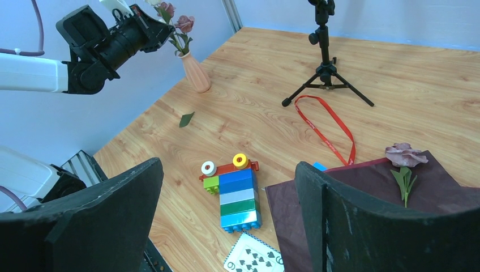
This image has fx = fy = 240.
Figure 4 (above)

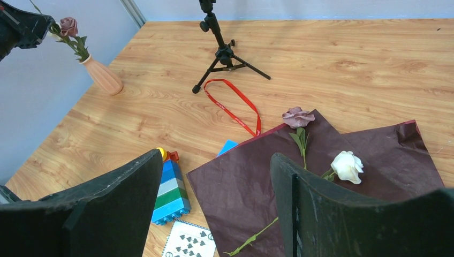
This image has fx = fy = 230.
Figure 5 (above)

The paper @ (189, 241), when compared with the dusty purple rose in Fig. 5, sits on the left.
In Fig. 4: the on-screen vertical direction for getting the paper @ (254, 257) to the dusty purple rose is up
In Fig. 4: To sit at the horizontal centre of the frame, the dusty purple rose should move left.
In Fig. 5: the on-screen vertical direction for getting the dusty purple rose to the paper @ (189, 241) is down
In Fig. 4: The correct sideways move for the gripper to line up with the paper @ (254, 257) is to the right.
